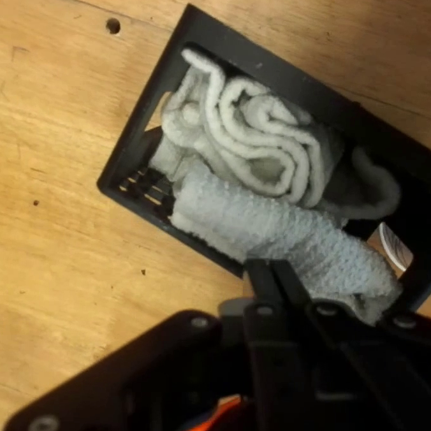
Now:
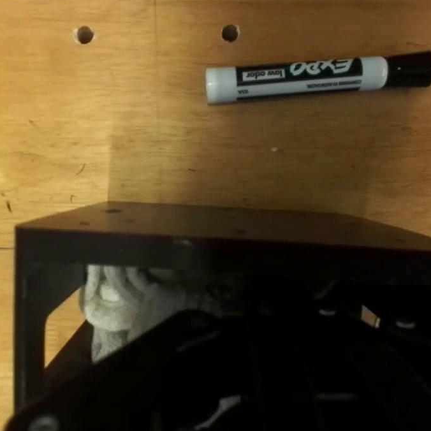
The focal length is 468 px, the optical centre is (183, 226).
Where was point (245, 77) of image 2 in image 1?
out of view
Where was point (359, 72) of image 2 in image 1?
out of view
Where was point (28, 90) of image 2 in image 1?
out of view
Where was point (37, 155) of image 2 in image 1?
out of view
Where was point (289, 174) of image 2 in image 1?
[378, 23]
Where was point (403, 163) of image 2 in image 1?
out of view
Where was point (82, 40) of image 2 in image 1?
out of view
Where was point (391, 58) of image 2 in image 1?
out of view
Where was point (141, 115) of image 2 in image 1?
out of view
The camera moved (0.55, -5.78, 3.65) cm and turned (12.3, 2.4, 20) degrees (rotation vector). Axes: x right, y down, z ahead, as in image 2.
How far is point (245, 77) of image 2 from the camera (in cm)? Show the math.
In image 1: out of view, so can't triangulate
Depth ≈ 23.7 cm
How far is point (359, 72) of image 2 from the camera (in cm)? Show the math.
In image 1: out of view, so can't triangulate
Depth ≈ 23.4 cm
